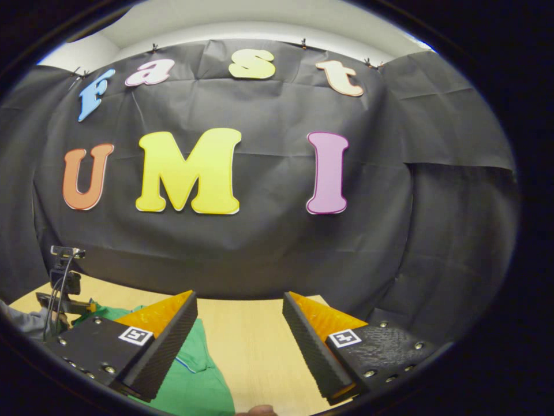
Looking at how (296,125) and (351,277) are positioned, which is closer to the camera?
(296,125)

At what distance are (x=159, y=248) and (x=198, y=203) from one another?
0.723ft

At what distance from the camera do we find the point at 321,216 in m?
0.629

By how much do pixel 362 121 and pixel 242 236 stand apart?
0.698 meters

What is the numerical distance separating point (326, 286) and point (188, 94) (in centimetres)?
100.2

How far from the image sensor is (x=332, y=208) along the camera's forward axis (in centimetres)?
63.0

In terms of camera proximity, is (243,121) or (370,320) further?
(370,320)

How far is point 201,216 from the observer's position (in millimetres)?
542

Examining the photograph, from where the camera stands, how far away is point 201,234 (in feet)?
1.774

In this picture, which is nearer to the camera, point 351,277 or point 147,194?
point 147,194

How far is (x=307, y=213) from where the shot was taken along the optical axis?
0.616m

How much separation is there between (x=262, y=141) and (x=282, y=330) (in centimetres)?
66.9

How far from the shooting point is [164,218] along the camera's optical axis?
1.680 feet

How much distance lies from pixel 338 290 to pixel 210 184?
26.80 inches

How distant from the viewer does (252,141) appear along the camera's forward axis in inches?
22.56

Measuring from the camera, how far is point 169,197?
0.515 m

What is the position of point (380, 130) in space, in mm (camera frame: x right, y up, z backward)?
(474, 376, -655)

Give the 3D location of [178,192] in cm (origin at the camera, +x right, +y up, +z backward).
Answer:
(-30.6, 5.7, -52.1)

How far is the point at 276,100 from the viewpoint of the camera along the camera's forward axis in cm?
59.4

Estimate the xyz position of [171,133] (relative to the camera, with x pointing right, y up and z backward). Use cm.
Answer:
(-34.4, 29.3, -50.4)

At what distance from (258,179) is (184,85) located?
1.748 ft
